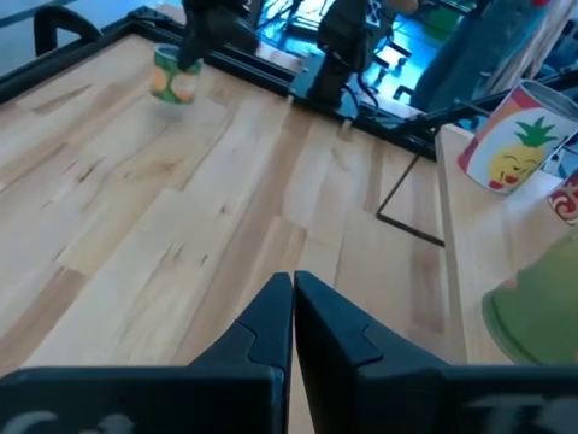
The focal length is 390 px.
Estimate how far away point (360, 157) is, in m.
0.631
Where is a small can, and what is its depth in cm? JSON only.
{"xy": [172, 82], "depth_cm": 50.9}
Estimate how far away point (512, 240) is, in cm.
32.3
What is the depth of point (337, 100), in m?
0.682
